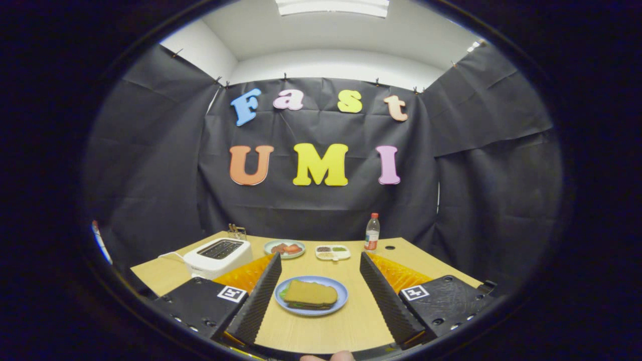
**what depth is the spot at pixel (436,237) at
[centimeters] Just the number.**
92.4

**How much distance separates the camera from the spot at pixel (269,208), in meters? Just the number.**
1.012

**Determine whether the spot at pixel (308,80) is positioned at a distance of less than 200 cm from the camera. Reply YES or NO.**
YES.

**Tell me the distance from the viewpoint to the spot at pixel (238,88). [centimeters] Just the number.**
100.4

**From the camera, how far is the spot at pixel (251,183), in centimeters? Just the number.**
101.3

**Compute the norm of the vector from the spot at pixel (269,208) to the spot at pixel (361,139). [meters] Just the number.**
0.830

